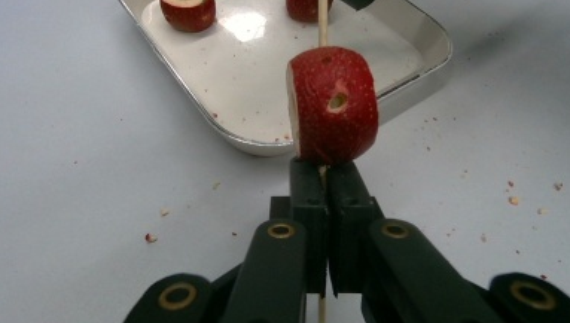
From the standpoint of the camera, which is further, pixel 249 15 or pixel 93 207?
pixel 249 15

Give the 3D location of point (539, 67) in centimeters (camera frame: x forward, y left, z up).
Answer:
(21.0, -16.8, 6.2)

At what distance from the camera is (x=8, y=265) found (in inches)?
4.38

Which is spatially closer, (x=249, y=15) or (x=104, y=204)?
(x=104, y=204)

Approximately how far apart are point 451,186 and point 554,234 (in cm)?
4.7

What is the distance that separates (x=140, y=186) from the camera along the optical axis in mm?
133

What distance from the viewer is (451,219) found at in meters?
0.141

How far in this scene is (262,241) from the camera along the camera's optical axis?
6.6cm

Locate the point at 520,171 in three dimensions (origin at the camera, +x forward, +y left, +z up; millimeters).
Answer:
(160, -118, -5)

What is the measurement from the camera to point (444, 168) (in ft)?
0.510

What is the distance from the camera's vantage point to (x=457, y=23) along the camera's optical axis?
0.228m

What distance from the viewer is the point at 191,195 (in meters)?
0.133

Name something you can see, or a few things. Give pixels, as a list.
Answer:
- thin wooden skewer [323, 20]

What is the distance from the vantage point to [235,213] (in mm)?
131

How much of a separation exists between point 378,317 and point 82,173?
0.126m

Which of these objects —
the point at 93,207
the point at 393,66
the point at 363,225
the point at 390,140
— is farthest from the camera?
the point at 393,66

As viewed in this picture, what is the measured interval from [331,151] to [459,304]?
0.149ft

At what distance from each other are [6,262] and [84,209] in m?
0.028
